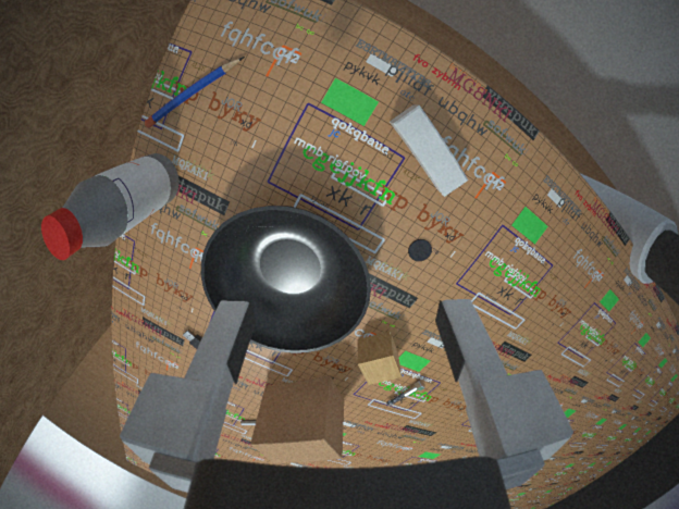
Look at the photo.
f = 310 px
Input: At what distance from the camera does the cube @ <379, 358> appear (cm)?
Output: 28.3cm.
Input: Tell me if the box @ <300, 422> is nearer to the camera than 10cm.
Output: No.
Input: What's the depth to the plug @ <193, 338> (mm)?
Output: 325mm.
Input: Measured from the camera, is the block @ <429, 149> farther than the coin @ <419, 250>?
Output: No.
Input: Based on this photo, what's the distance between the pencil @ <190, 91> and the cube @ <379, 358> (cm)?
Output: 28.9cm.
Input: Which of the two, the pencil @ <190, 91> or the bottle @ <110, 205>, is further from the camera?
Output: The pencil.
